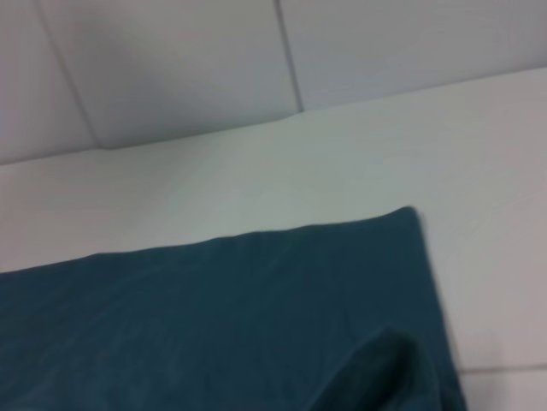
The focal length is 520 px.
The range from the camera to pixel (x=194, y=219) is 624 millimetres.
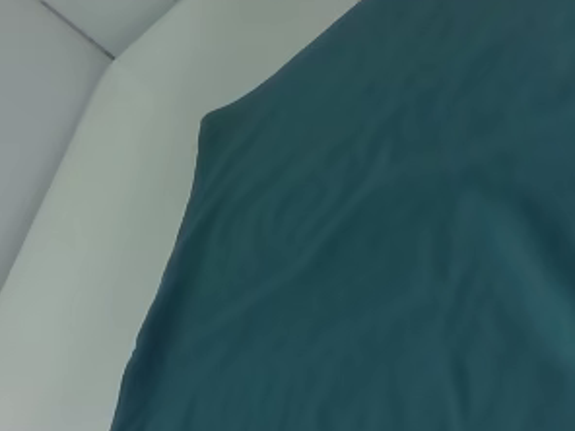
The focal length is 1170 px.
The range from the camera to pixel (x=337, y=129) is 701 millimetres.
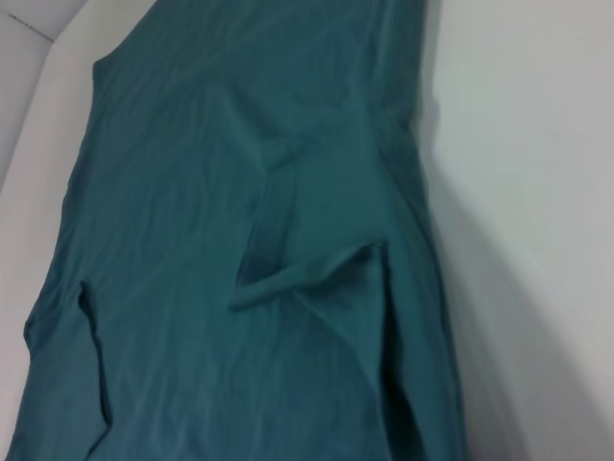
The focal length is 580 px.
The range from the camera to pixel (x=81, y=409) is 466 millimetres.
